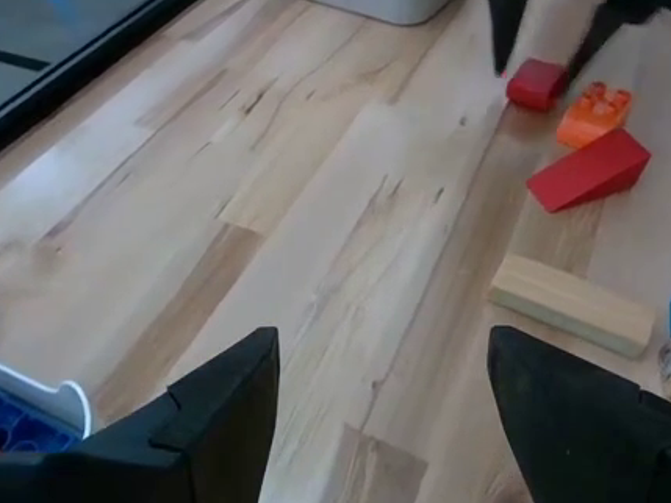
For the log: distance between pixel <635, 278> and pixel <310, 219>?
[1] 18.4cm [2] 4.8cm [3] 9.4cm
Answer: 1
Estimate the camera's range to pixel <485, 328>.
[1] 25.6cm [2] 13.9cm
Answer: 1
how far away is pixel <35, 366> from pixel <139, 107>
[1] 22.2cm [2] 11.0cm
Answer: 1
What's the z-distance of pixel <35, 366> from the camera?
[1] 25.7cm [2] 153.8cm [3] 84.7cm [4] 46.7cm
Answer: 1
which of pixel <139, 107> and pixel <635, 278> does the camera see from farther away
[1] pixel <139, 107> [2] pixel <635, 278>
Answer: 1
